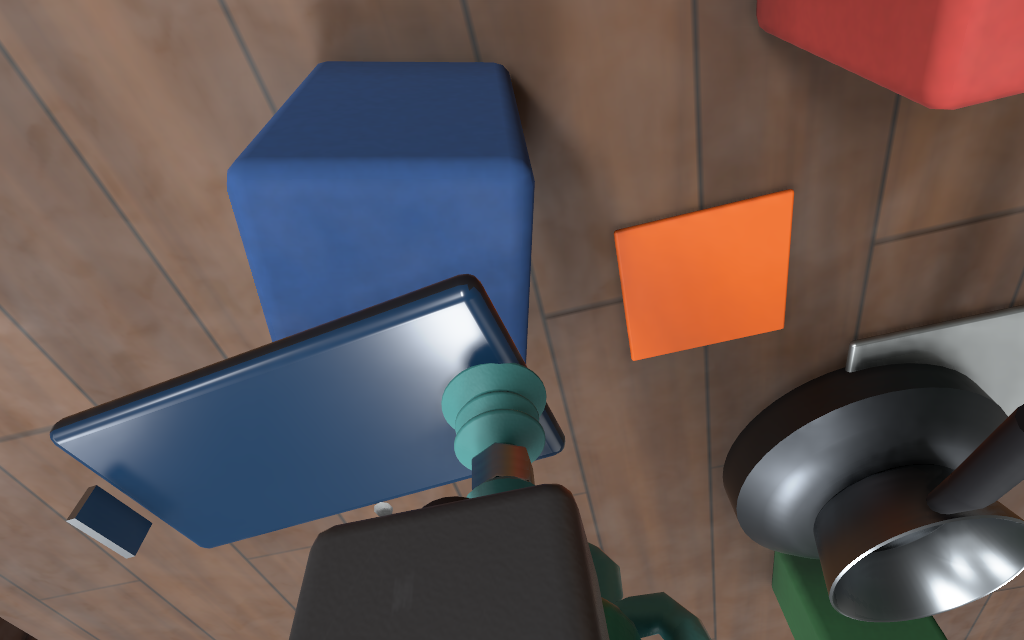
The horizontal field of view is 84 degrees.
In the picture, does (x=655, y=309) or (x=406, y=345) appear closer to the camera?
(x=406, y=345)

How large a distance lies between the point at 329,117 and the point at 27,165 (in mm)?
198

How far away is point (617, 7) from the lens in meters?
0.254

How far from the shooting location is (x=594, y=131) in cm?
28.7

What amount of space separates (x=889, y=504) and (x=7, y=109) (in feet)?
1.733

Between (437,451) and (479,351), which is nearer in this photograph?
(479,351)

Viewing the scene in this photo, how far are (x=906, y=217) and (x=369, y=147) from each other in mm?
314

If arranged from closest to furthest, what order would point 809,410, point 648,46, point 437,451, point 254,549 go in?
1. point 437,451
2. point 648,46
3. point 809,410
4. point 254,549

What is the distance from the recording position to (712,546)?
1.733 feet

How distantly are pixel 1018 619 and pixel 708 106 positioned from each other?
2.540 feet

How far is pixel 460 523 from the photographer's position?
63 mm

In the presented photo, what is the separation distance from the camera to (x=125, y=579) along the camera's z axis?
19.65 inches

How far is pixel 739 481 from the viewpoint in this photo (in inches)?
16.88

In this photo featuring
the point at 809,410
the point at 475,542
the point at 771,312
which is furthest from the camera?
the point at 809,410

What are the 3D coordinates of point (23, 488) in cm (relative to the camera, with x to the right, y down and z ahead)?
(-36.0, 12.4, 42.0)

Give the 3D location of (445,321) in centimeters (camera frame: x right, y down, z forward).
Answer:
(-1.4, 0.0, 12.0)

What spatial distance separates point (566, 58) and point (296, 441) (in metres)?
0.211

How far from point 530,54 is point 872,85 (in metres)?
0.171

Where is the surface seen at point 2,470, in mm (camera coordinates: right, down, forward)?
(-364, 108, 407)

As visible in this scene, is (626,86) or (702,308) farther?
(702,308)

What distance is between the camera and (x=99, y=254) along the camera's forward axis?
0.310m

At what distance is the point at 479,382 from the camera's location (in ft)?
0.417

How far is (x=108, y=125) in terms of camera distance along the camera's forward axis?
0.887ft
